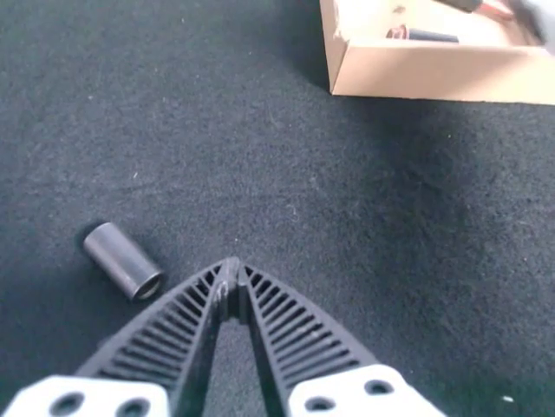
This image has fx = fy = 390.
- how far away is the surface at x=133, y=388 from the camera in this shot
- approx. 7 centimeters
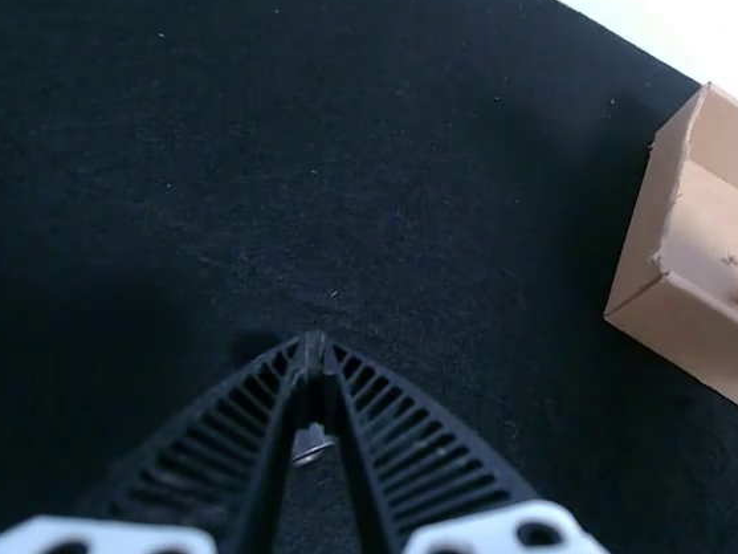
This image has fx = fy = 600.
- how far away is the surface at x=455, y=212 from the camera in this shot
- approx. 25 centimeters
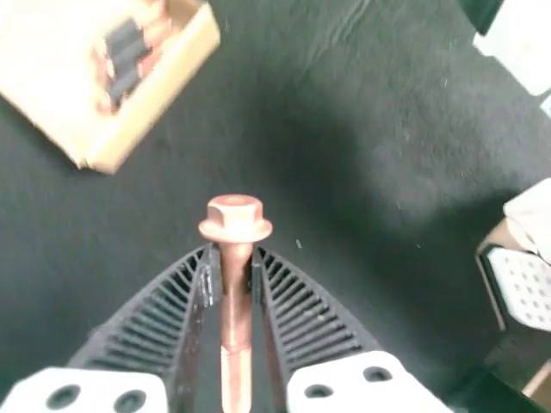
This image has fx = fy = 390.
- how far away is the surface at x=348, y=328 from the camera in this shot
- approx. 9 centimeters
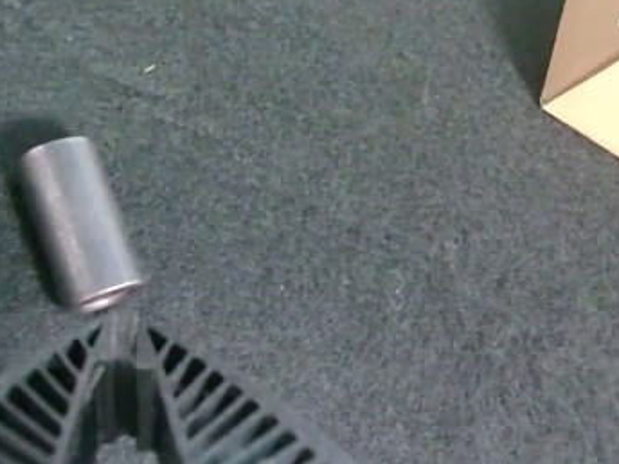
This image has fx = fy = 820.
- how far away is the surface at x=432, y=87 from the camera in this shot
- approx. 22 centimeters
